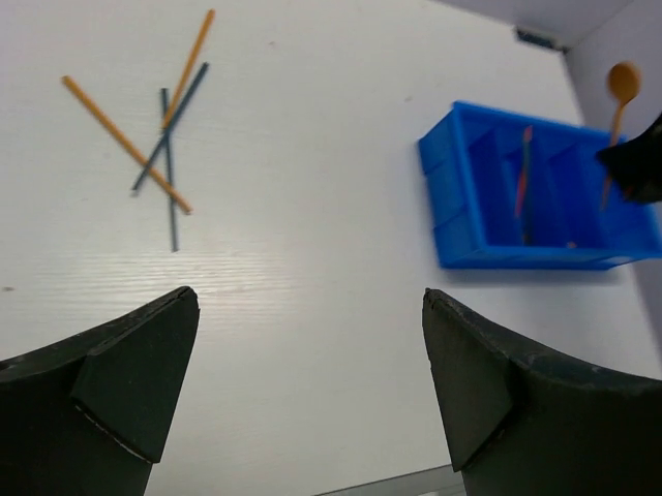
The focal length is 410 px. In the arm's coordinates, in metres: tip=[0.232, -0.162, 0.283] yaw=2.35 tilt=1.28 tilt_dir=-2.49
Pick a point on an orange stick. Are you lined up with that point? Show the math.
Orange stick: pixel (69, 83)
Spot straight below the gripper: (201, 363)
Error right in the image: about -0.164 m
Error up in the image: about 0.268 m
Image right, in the arm's axes = (cos(yaw), sin(yaw)) = (cos(2.35), sin(2.35)) = (-0.703, 0.711)
Image up, in the arm's axes = (-sin(yaw), cos(yaw)) = (-0.711, -0.703)
Move = error right * image right + error up * image up = -0.164 * (-0.703, 0.711) + 0.268 * (-0.711, -0.703) = (-0.075, -0.305) m
Goal = tip + move = (0.232, -0.162) + (-0.075, -0.305) = (0.157, -0.467) m
Distance to move = sqrt((-0.075)^2 + (-0.305)^2) = 0.314 m
Lined up (within 0.02 m)? 0.314 >= 0.02, so no
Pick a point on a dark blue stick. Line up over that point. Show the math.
Dark blue stick: pixel (203, 69)
Spot straight below the gripper: (201, 363)
Error right in the image: about -0.038 m
Error up in the image: about 0.330 m
Image right, in the arm's axes = (cos(yaw), sin(yaw)) = (cos(2.35), sin(2.35)) = (-0.703, 0.711)
Image up, in the arm's axes = (-sin(yaw), cos(yaw)) = (-0.711, -0.703)
Move = error right * image right + error up * image up = -0.038 * (-0.703, 0.711) + 0.330 * (-0.711, -0.703) = (-0.208, -0.259) m
Goal = tip + move = (0.232, -0.162) + (-0.208, -0.259) = (0.024, -0.421) m
Distance to move = sqrt((-0.208)^2 + (-0.259)^2) = 0.332 m
Lined up before moving (within 0.02 m)? 0.332 >= 0.02, so no
